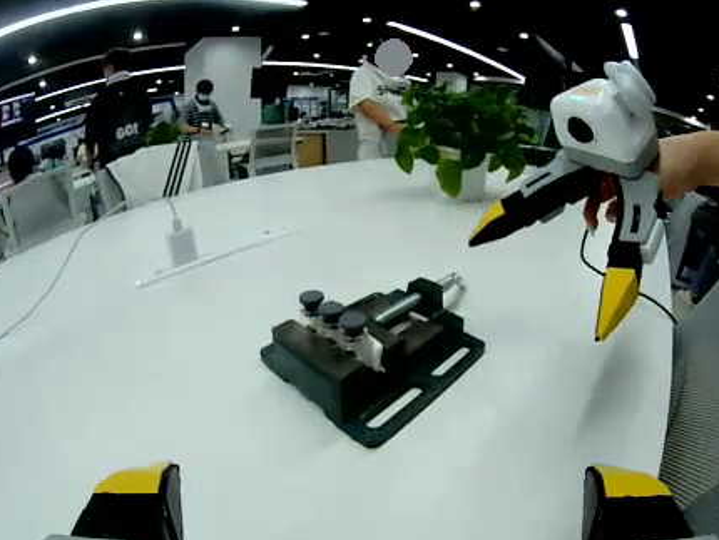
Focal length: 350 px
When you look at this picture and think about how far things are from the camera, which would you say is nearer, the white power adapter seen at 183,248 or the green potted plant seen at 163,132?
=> the white power adapter
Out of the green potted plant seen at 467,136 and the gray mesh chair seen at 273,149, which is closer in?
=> the green potted plant
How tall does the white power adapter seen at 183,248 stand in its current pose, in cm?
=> 6.1 cm
